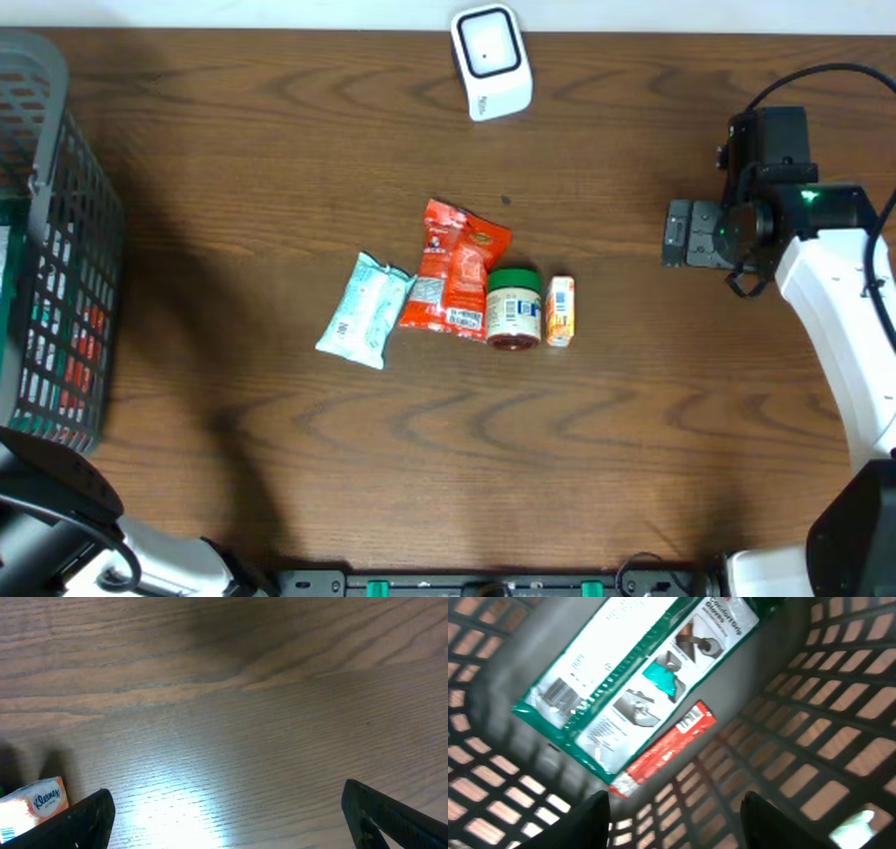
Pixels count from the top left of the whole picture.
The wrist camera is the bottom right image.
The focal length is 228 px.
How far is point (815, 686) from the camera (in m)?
0.207
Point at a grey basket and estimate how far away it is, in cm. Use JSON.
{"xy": [839, 702], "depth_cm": 17.4}
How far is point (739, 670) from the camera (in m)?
0.265
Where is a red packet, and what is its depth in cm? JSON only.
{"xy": [669, 750], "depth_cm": 27.4}
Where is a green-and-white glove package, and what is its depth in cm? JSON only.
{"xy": [638, 667], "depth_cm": 24.5}
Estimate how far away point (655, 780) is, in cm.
28.2
